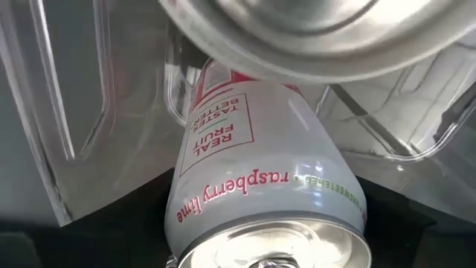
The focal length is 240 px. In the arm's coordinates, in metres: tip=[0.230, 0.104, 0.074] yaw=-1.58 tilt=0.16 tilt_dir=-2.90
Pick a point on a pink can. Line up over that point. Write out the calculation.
Pink can: at (260, 187)
Where the gripper would land: (262, 178)
Error right in the picture ≈ -0.005 m
Error up in the picture ≈ 0.026 m, after correcting for the viewing angle (in raw pixels, the point is below the landing spot)
Picture right, in the arm's axes = (cos(yaw), sin(yaw)) = (cos(-1.58), sin(-1.58)) = (-0.009, -1.000)
Picture up, in the arm's axes = (-sin(yaw), cos(yaw)) = (1.000, -0.009)
Move = error right · picture right + error up · picture up = -0.005 · (-0.009, -1.000) + 0.026 · (1.000, -0.009) = (0.026, 0.005) m
Target = tip + move = (0.230, 0.104) + (0.026, 0.005) = (0.256, 0.109) m
Length of the move = √(0.026² + 0.005²) = 0.026 m
Lined up already (within 0.02 m)? 0.026 ≥ 0.02, so no
